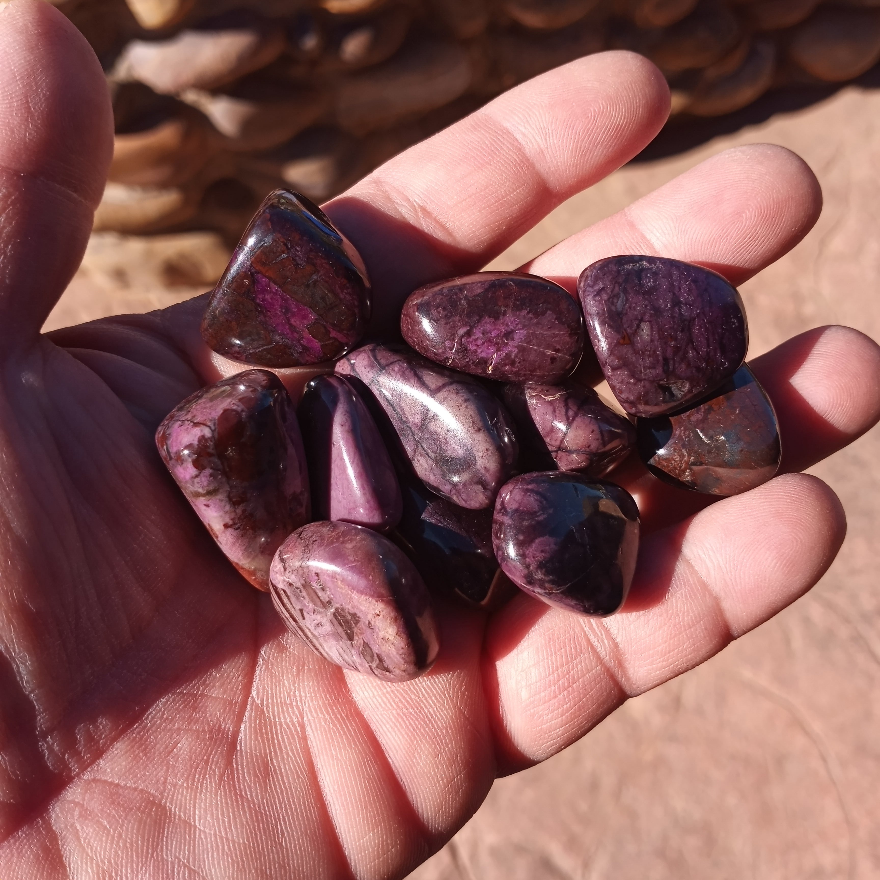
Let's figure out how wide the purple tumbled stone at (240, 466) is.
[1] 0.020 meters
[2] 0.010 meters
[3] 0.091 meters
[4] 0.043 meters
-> 1
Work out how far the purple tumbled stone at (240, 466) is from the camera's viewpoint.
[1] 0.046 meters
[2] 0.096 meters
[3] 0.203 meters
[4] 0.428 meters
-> 3
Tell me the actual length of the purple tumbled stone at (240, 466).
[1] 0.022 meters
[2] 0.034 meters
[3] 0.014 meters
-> 2
